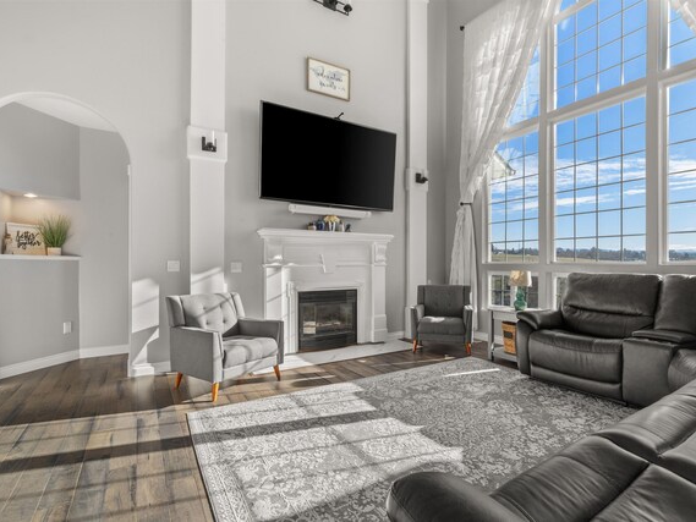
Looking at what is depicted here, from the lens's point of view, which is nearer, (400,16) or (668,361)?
(668,361)

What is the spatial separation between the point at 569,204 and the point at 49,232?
241 inches

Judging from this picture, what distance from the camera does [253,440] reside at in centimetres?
251

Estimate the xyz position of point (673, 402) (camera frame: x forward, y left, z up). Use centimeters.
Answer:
(182, -156, -68)

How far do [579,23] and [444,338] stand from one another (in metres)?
4.16

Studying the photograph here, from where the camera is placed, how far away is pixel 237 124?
458 cm

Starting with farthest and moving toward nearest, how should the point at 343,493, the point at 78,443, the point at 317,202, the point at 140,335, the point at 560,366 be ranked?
the point at 317,202, the point at 140,335, the point at 560,366, the point at 78,443, the point at 343,493

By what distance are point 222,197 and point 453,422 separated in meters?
3.27

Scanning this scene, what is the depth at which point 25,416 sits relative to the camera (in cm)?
298

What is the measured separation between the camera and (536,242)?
5045mm

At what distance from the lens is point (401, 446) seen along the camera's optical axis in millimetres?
2371

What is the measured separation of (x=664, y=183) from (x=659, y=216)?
1.11 feet

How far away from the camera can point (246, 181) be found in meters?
4.64

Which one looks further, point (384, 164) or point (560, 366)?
point (384, 164)

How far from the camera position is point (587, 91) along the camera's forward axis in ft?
14.8

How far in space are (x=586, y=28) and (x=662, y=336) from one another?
12.5 feet

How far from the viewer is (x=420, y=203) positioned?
19.3 ft

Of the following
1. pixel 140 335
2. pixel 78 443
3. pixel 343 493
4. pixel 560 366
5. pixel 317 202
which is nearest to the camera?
pixel 343 493

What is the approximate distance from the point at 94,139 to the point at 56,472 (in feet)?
13.7

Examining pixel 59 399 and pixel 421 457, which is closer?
pixel 421 457

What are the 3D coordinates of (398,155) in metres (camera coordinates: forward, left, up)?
(5.80, -0.75, 1.56)

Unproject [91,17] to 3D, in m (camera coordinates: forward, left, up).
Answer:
(3.82, 2.42, 2.30)

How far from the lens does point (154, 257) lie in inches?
161
